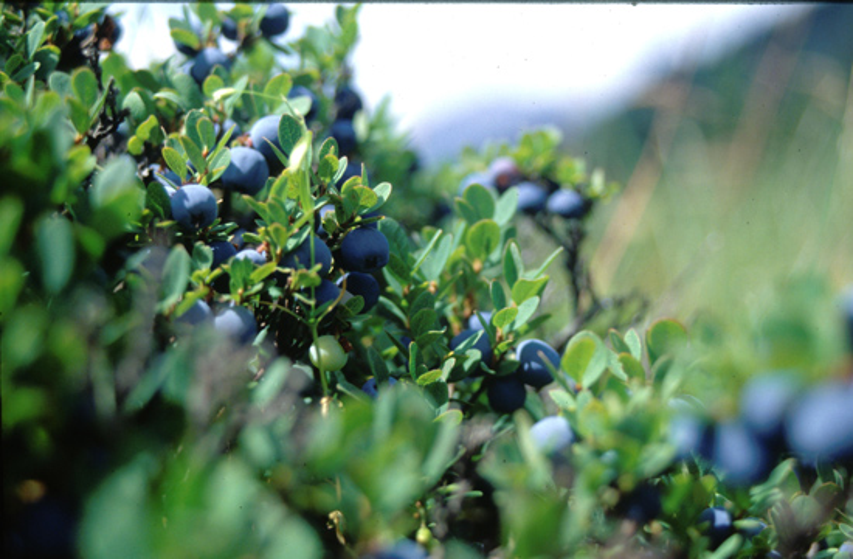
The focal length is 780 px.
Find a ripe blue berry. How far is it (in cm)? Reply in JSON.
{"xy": [365, 250], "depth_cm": 16.7}
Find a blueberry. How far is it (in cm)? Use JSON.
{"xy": [768, 404], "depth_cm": 10.5}
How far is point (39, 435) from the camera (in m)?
0.107
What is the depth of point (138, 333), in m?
0.118
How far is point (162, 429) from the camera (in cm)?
11.5
